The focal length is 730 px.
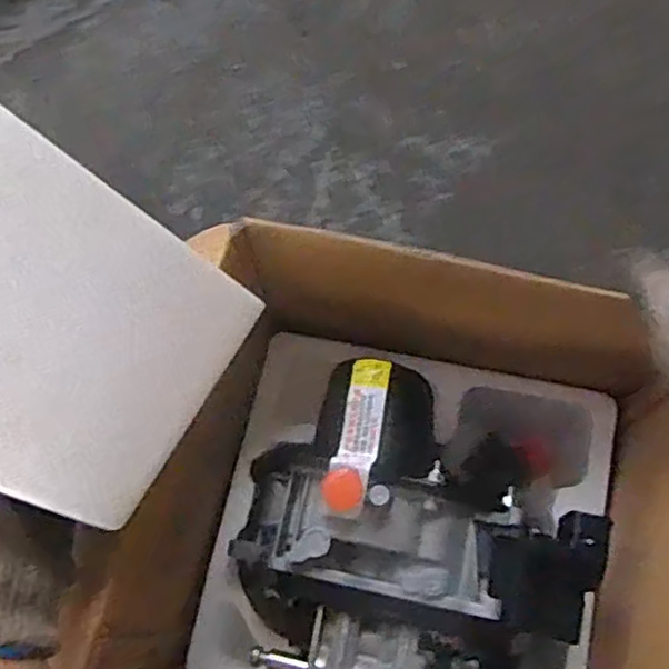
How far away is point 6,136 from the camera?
303 millimetres

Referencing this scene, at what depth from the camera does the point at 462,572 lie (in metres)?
0.457

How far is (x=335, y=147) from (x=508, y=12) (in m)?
0.252

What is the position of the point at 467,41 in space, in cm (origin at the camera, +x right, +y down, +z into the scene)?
(15.1, -33.2, 84.9)

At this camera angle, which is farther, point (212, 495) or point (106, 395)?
point (212, 495)

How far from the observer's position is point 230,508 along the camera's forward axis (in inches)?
22.46

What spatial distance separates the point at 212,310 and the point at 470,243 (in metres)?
0.487

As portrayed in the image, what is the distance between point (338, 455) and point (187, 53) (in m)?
0.616

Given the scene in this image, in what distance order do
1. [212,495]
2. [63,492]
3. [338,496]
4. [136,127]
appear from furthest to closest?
[136,127] > [212,495] > [338,496] > [63,492]

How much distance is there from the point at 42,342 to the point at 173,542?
236 millimetres

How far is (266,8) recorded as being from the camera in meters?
0.909

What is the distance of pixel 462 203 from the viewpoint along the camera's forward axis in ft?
2.727

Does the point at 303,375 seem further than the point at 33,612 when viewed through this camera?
Yes

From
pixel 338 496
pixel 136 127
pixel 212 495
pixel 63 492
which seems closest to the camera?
pixel 63 492

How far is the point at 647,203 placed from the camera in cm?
81.1

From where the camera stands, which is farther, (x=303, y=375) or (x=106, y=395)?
(x=303, y=375)

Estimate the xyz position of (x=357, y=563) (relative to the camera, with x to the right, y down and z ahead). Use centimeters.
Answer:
(1.4, 14.8, 46.8)

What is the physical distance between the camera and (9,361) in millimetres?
328

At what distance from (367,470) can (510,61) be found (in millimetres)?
576

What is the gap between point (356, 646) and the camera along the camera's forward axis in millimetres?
457

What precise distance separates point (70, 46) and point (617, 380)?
730 mm

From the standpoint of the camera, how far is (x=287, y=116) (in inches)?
33.63

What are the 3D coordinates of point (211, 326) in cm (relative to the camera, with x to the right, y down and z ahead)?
(-6.6, -0.4, 39.2)
